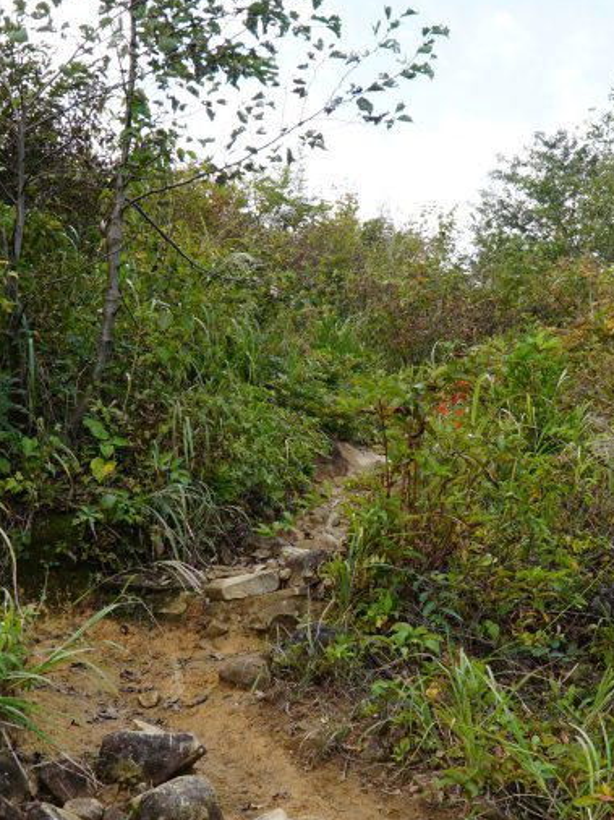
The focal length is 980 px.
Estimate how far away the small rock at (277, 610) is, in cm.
444.1
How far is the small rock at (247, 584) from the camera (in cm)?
462.5
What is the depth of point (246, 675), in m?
4.125
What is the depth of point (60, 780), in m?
3.254
